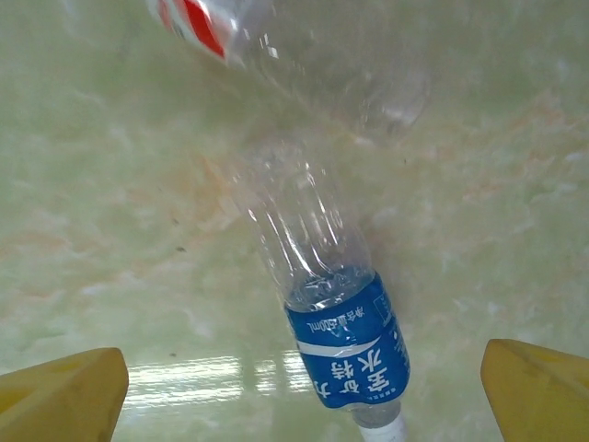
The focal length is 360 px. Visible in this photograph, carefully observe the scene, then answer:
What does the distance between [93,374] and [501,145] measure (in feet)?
0.969

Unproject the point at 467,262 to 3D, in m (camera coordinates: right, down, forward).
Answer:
(0.132, 0.032, 0.276)

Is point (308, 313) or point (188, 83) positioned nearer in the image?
point (308, 313)

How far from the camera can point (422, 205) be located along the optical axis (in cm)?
26.5

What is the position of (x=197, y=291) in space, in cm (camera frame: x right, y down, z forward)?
(-6.7, 4.7, 23.9)

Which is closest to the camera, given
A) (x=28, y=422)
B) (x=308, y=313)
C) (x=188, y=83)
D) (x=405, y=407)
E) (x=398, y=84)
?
(x=28, y=422)

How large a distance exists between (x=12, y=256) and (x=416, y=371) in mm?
289

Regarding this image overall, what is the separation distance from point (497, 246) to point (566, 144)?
101 millimetres

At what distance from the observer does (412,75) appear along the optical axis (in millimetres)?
256

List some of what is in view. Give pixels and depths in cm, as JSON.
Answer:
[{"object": "blue-label bottle", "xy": [348, 343], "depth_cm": 19.4}]

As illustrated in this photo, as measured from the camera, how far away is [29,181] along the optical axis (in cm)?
21.6

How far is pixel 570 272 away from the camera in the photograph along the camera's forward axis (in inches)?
11.61

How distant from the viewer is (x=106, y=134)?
0.727ft

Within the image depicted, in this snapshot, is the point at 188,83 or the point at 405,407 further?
the point at 405,407

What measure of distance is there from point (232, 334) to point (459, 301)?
175mm

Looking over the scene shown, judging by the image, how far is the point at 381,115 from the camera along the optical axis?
9.99 inches

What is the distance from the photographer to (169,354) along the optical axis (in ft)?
0.785

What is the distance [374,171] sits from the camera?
25.6 cm
